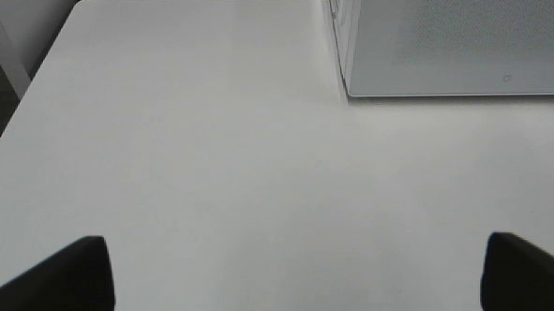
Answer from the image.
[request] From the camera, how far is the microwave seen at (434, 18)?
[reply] roughly 17.5 inches
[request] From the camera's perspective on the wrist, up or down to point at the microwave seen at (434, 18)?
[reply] up
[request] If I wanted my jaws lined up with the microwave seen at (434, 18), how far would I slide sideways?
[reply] 5.3 inches right
